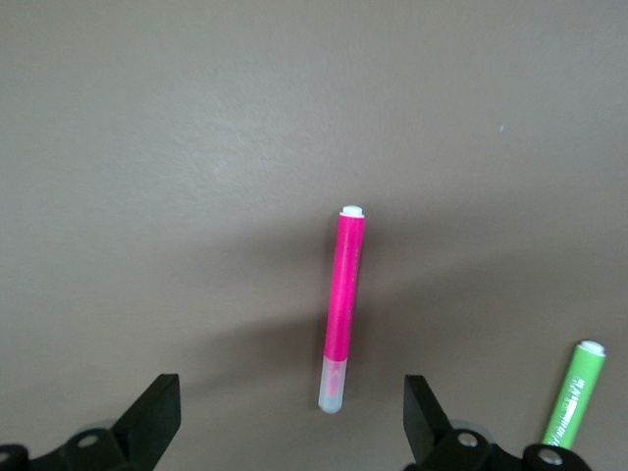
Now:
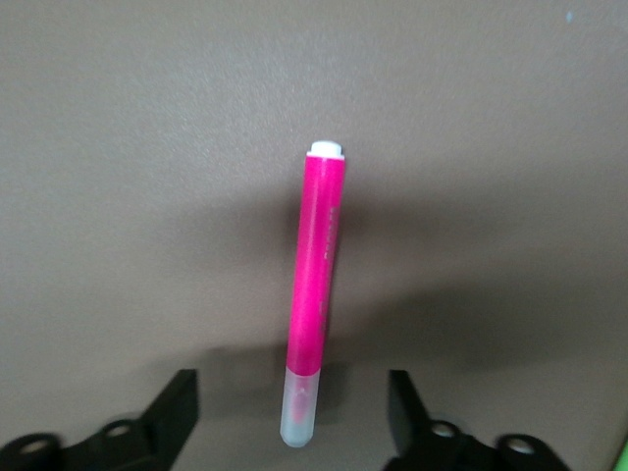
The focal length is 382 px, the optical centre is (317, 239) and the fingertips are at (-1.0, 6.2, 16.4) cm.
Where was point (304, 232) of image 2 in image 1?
[337, 267]
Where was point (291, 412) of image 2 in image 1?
[327, 388]
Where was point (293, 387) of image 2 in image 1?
[329, 370]
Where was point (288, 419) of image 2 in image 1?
[325, 393]
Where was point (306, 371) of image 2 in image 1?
[339, 358]
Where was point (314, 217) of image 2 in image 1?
[345, 256]
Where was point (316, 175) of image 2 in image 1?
[346, 228]
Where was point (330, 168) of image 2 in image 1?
[355, 223]
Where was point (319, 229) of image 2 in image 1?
[348, 265]
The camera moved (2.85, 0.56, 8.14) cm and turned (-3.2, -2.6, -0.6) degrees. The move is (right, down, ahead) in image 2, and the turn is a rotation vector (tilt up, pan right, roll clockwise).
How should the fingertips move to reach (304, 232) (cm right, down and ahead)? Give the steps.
Same point in image 1: (337, 267)
Lens distortion: small
Corrected for the turn = (337, 267) rotated by (3.2, 2.6, 0.6) degrees = (354, 246)
Disparity in x = 354 - 304 = 50 px
Pixels from centre = 354 - 317 = 37 px
Depth = (focal length · move right - pixels from centre · move ahead) / disparity = (382 · 2.85 - 37 · 8.14) / 50 = (1088.7 - 301.18) / 50 = 787.52 / 50 = 15.8 cm
Right of the camera = (x - centre x) · depth / focal length = (304 - 317) · 15.8 / 382 = -0.5 cm
Down from the camera = (y - centre y) · depth / focal length = (232 - 239) · 15.8 / 382 = -0.3 cm
From the fingertips = (right, down, depth) - fingertips = (-0.5, -0.3, 15.8) - (-1.0, 6.2, 16.4) = (0.5, -6.5, -0.6) cm
Between the fingers? no
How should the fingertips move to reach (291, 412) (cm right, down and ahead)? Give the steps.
Same point in image 1: (327, 388)
Lens distortion: small
Corrected for the turn = (327, 388) rotated by (3.2, 2.6, 0.6) degrees = (343, 364)
Disparity in x = 343 - 291 = 52 px
Pixels from centre = 343 - 317 = 26 px
Depth = (focal length · move right - pixels from centre · move ahead) / disparity = (382 · 2.85 - 26 · 8.14) / 52 = (1088.7 - 211.64) / 52 = 877.06 / 52 = 16.9 cm
Right of the camera = (x - centre x) · depth / focal length = (291 - 317) · 16.9 / 382 = -1.2 cm
Down from the camera = (y - centre y) · depth / focal length = (412 - 239) · 16.9 / 382 = 7.7 cm
From the fingertips = (right, down, depth) - fingertips = (-1.2, 7.7, 16.9) - (-1.0, 6.2, 16.4) = (-0.2, 1.5, 0.5) cm
Between the fingers? maybe
